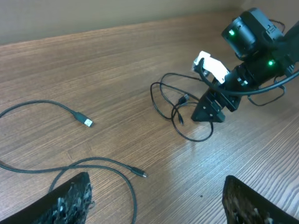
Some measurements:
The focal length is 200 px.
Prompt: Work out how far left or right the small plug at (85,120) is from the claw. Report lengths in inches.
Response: left 5.7 in

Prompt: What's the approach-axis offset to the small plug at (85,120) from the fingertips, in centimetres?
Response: 27.4 cm

